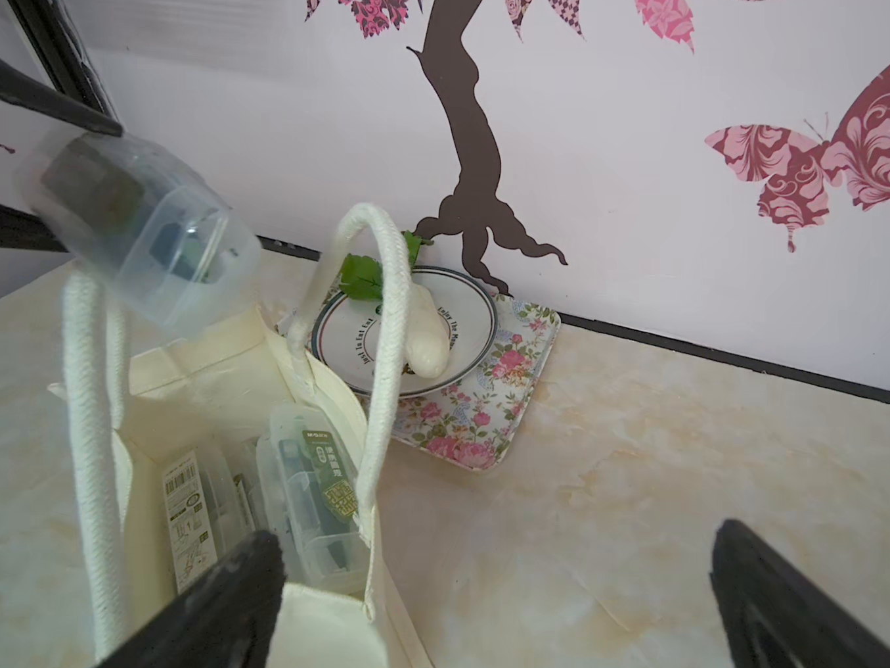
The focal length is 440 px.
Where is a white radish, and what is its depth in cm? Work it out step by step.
Location: (427, 347)
Edges: (424, 378), (432, 296)
Size in the image = sqrt((432 - 424)^2 + (378 - 296)^2) = 82 px
True size ≈ 8.9 cm
Distance = focal length * true size / size in the image = 440 * 8.9 / 82 = 47.8 cm
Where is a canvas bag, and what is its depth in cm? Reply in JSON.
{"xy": [200, 388], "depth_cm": 32.8}
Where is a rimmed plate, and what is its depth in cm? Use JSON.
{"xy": [458, 298], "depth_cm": 53.2}
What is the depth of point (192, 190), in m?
0.16
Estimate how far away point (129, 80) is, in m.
0.61
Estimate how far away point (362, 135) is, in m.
0.55
